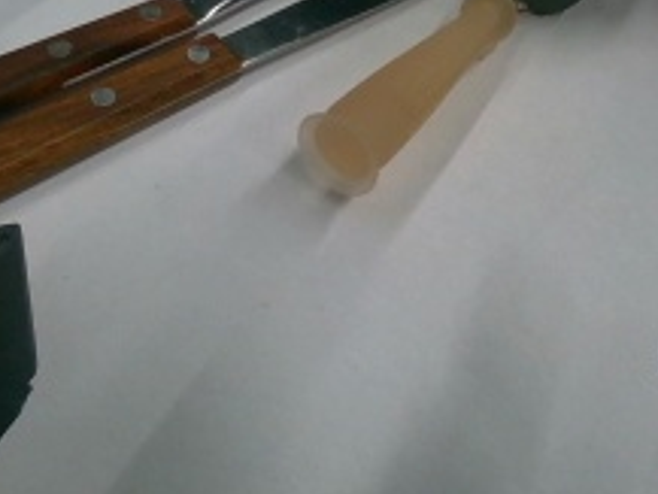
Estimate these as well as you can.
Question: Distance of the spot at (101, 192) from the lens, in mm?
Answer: Approximately 150mm.

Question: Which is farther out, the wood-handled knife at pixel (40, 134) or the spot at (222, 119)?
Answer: The spot at (222, 119), by depth.

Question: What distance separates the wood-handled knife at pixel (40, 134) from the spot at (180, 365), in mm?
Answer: approx 62mm

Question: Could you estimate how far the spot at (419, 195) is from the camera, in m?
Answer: Maybe 0.162m.

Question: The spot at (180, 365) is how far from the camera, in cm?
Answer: About 13.0cm.

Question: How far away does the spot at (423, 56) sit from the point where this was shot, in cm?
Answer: Looks like 16.9cm.

